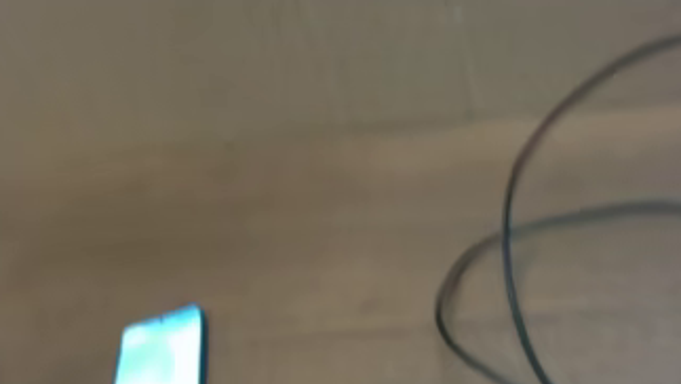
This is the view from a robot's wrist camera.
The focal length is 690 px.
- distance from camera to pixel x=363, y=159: 0.698 m
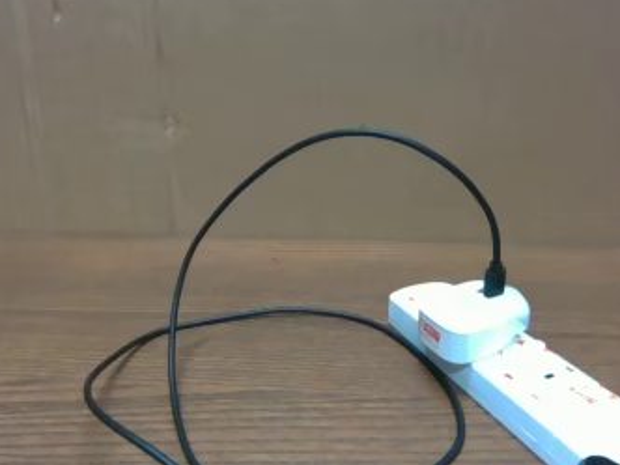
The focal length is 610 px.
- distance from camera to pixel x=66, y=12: 0.572 m
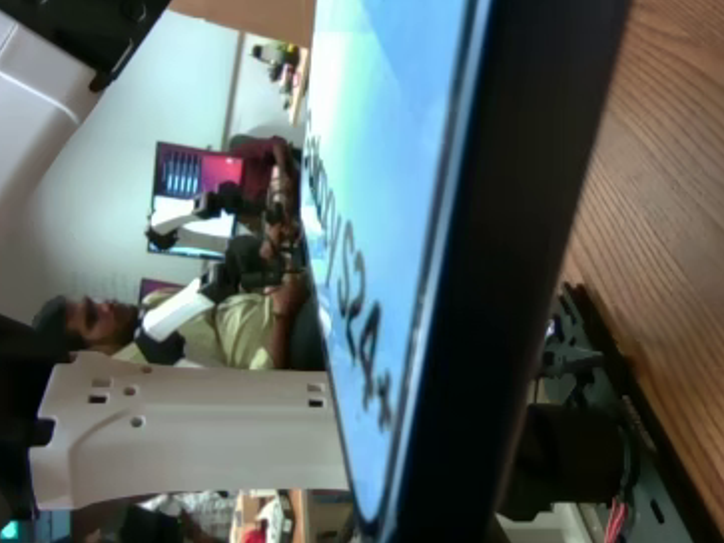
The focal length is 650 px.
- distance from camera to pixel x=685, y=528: 0.350 m
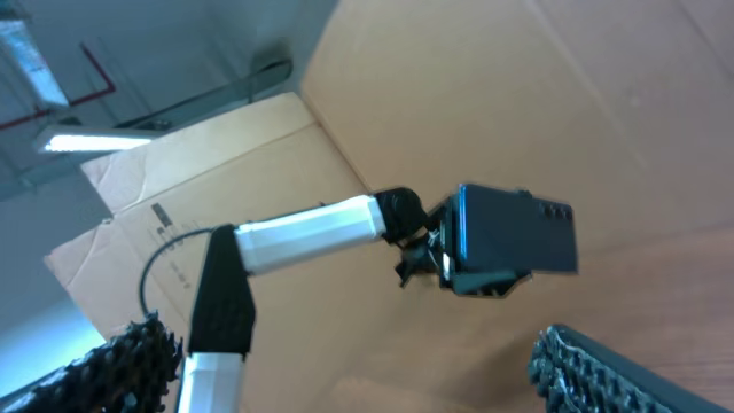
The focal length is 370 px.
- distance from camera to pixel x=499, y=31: 0.629 m
